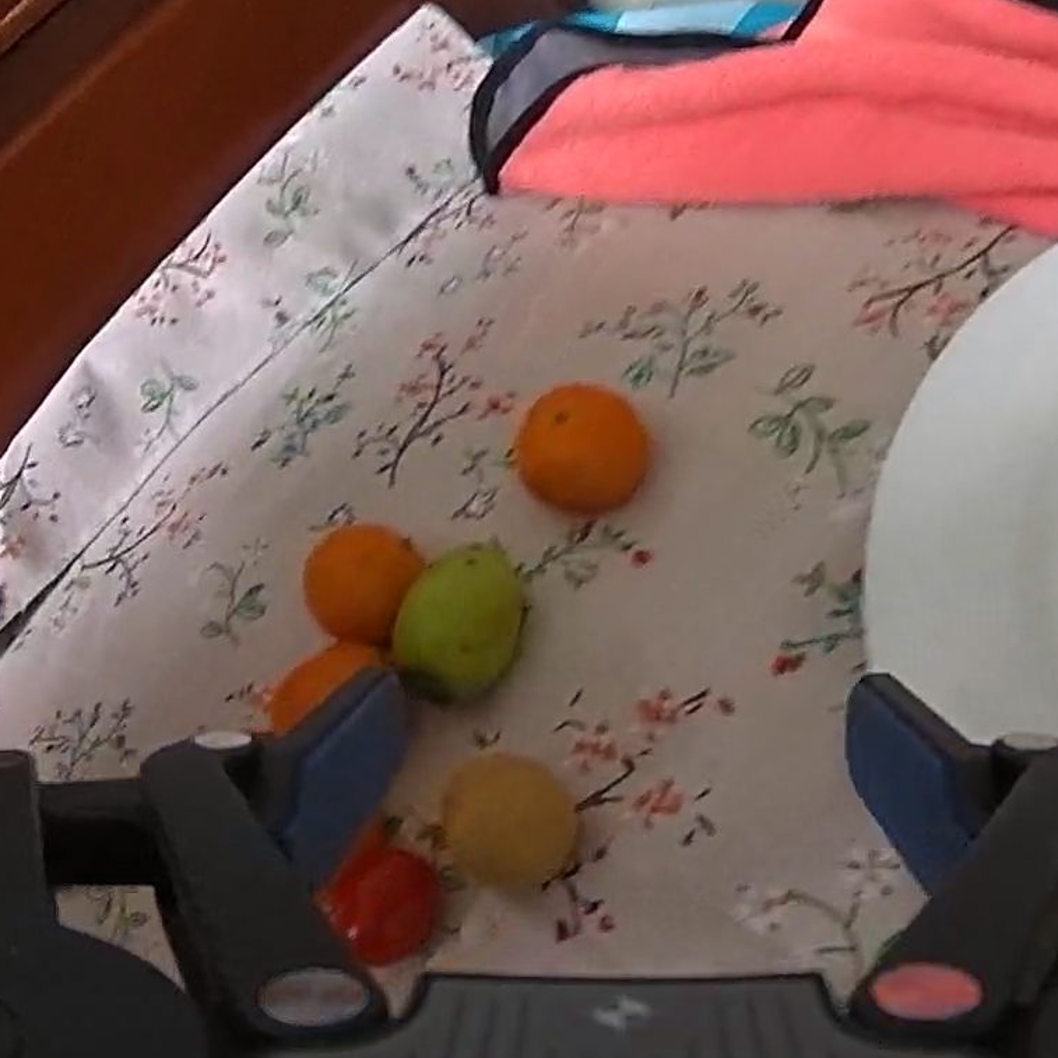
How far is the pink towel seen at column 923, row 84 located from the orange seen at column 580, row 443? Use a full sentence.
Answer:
Going straight from the pink towel seen at column 923, row 84 to the orange seen at column 580, row 443 covers 14.2 centimeters.
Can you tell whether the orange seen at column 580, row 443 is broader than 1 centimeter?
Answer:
Yes
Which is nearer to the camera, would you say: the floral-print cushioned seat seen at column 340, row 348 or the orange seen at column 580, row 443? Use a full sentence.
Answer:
In this photo, of the floral-print cushioned seat seen at column 340, row 348 and the orange seen at column 580, row 443, the one closer to the camera is the orange.
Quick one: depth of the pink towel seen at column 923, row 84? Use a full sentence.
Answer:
Measured from the camera, the pink towel seen at column 923, row 84 is 27.5 centimeters away.
